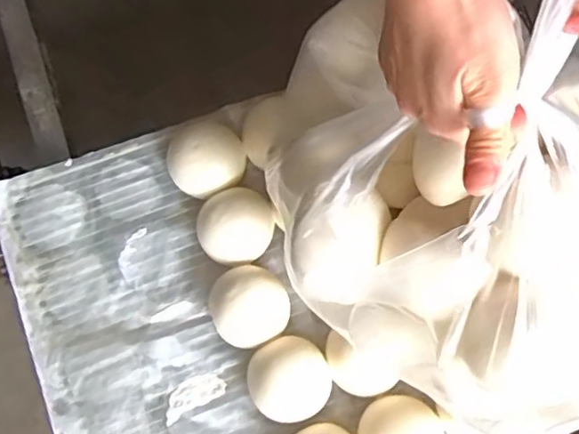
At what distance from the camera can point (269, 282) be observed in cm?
69.3

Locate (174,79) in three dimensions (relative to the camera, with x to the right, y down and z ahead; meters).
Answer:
(-0.229, -0.275, 1.240)

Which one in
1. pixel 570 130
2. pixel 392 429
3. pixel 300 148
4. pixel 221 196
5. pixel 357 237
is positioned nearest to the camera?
pixel 570 130

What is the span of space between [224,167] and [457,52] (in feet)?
1.492

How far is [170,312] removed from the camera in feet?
2.386

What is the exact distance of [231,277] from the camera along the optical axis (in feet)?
2.277

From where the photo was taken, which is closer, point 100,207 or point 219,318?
point 219,318

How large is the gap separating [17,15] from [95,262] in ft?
1.203

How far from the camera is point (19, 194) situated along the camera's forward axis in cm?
75.7

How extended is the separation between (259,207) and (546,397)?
36.9cm

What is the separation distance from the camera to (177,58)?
1.238m

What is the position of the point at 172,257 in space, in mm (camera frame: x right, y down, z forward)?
(-138, 48, 738)

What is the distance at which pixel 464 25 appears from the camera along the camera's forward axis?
277 millimetres

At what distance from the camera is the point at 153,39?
122.5cm

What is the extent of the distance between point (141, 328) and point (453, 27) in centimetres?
55.6

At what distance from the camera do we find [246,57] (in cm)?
126.3

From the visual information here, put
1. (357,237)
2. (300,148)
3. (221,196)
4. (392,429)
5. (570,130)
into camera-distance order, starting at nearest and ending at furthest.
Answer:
(570,130) < (357,237) < (300,148) < (392,429) < (221,196)

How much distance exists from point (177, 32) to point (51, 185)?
0.582 m

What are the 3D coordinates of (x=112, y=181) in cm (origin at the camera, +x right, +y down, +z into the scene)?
(-21.5, -4.3, 75.9)

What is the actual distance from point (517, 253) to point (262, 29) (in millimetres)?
988

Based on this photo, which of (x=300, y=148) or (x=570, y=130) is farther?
(x=300, y=148)

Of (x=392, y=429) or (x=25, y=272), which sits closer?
(x=392, y=429)

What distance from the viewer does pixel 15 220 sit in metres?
0.755
